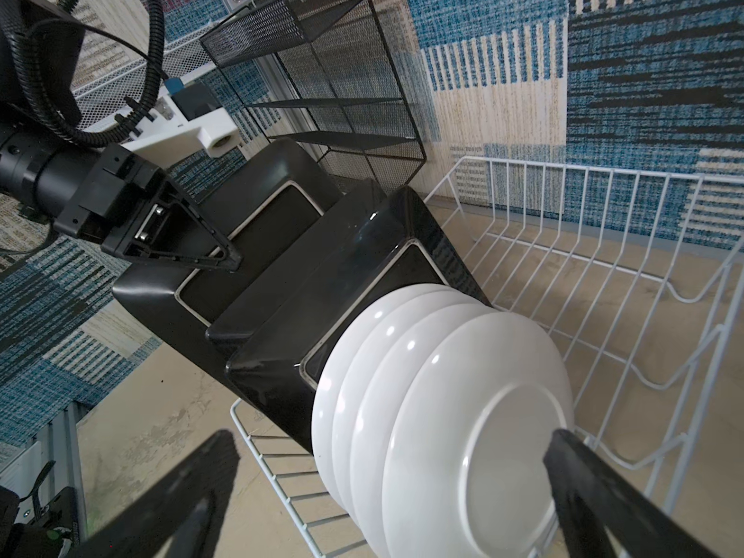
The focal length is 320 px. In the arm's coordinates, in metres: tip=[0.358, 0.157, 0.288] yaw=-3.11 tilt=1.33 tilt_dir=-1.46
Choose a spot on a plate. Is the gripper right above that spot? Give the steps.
Plate: pixel (487, 400)
Where the gripper would land: (473, 550)
Gap right in the image ≈ 0.028 m
Gap up in the image ≈ 0.065 m
Image right, in the arm's axes = (cos(yaw), sin(yaw)) = (cos(-3.11), sin(-3.11)) = (-1.000, -0.032)
Image up, in the arm's axes = (-sin(yaw), cos(yaw)) = (0.032, -1.000)
Move = gap right · image right + gap up · image up = 0.028 · (-1.000, -0.032) + 0.065 · (0.032, -1.000) = (-0.026, -0.066) m
Target = tip + move = (0.358, 0.157) + (-0.026, -0.066) = (0.332, 0.091) m
Distance to move = √((-0.026)² + (-0.066)²) = 0.071 m
Lined up (within 0.02 m)? 0.071 ≥ 0.02, so no
